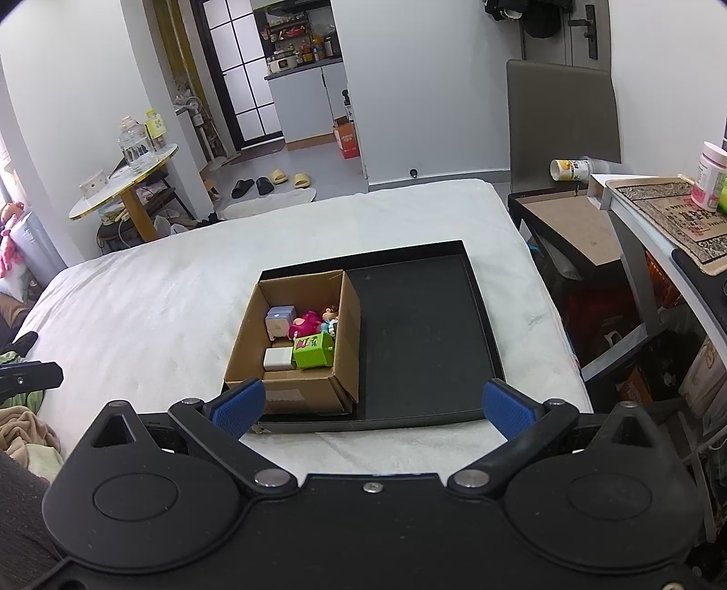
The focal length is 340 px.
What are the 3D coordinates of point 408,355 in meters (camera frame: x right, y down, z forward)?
(0.052, 0.082, 0.502)

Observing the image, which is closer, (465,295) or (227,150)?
(465,295)

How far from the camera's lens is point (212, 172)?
114.61 inches

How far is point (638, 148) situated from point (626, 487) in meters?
1.105

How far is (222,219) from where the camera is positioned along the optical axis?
2007 millimetres

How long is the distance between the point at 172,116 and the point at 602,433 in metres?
2.413

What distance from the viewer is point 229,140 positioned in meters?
3.199

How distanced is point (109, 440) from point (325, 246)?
0.719 meters

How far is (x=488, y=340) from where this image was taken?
1.581ft

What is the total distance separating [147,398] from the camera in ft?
1.715

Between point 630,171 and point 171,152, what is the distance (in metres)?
1.626

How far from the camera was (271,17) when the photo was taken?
229.9 centimetres

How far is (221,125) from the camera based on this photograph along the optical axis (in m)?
3.069

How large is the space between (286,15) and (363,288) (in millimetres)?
3235

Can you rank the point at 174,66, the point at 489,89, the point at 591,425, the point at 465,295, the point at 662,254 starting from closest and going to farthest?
the point at 591,425 < the point at 662,254 < the point at 465,295 < the point at 489,89 < the point at 174,66

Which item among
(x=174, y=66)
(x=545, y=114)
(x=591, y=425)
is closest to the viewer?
(x=591, y=425)

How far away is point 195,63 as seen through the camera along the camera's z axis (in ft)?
8.439

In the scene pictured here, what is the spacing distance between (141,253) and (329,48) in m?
2.589

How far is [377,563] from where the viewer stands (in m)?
0.038

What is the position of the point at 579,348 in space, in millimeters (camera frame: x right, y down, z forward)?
(541, 125, 767)

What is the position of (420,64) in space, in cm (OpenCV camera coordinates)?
(23.8, -120.1, 141.3)

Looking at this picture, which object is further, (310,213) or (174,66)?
(174,66)
